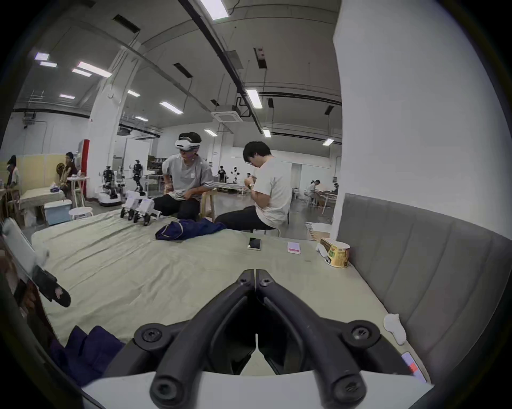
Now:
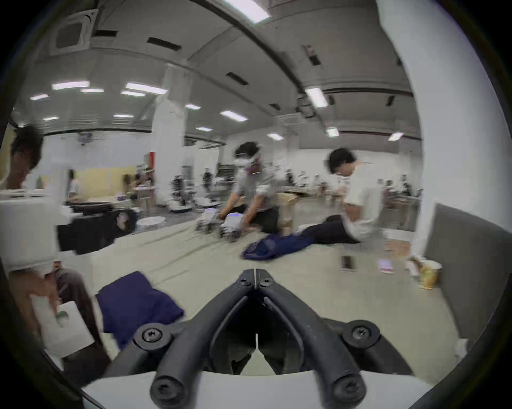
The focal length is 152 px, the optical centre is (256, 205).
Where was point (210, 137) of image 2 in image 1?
[145, 127]
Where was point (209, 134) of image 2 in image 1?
[145, 124]
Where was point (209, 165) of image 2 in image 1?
[140, 157]
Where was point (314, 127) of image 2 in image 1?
[248, 126]
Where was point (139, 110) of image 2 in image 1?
[82, 92]
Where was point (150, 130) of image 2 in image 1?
[88, 115]
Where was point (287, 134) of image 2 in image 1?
[222, 131]
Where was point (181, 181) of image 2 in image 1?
[111, 173]
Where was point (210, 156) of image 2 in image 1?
[142, 147]
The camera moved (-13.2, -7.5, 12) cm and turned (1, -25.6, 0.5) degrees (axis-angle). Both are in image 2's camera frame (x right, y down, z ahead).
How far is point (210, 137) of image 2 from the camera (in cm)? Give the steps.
In image 1: (145, 127)
Lens distortion: too large to triangulate
Depth by eye ≈ 1001.7 cm
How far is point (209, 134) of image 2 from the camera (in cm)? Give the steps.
In image 1: (145, 124)
Lens distortion: too large to triangulate
Depth by eye ≈ 1003.7 cm
